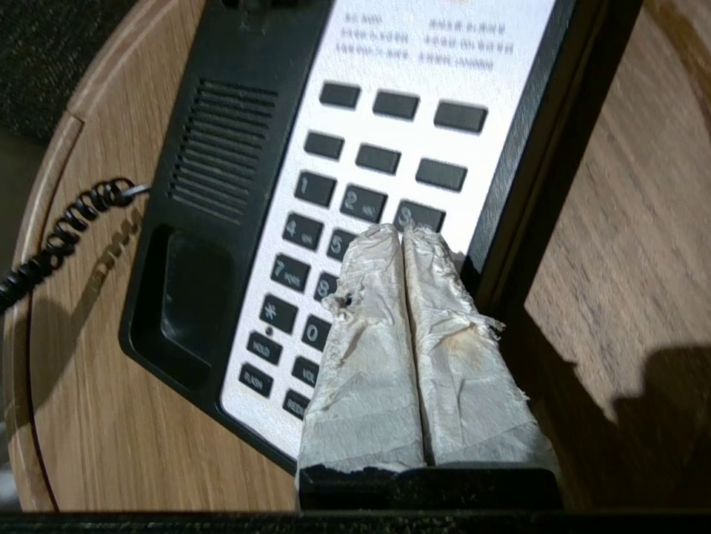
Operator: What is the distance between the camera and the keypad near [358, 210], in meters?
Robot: About 0.153 meters.
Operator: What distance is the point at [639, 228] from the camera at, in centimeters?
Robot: Close to 15.2 centimeters.
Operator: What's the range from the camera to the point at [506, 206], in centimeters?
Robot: Around 13.1 centimeters.
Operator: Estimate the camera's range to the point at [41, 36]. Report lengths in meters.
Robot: 0.426 meters or so.
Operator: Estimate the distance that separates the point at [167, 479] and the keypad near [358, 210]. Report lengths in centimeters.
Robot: Somewhere around 16.9 centimeters.
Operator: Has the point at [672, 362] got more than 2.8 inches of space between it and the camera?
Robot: Yes
